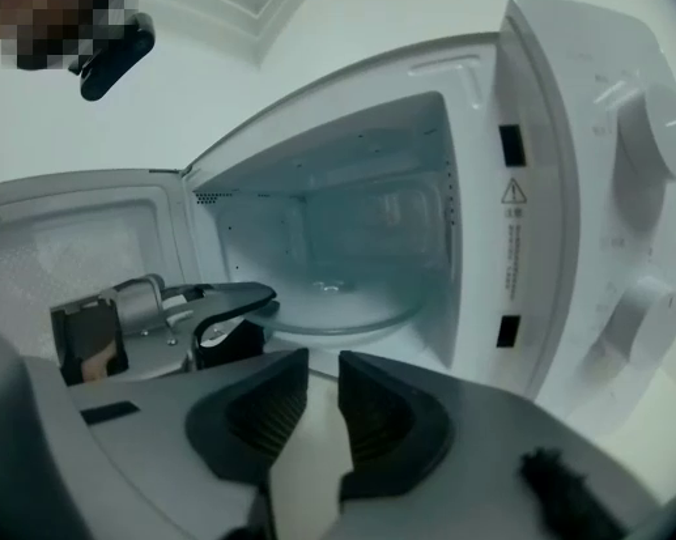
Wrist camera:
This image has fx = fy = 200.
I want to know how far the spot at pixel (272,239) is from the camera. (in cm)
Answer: 35.9
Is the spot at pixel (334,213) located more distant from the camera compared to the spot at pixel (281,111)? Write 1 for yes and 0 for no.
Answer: 1
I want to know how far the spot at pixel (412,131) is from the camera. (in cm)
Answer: 13.4
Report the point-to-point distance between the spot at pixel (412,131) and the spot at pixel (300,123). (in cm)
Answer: 9.0
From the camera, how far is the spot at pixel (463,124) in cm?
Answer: 7.8
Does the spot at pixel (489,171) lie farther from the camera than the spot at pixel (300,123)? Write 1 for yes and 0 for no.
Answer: 0
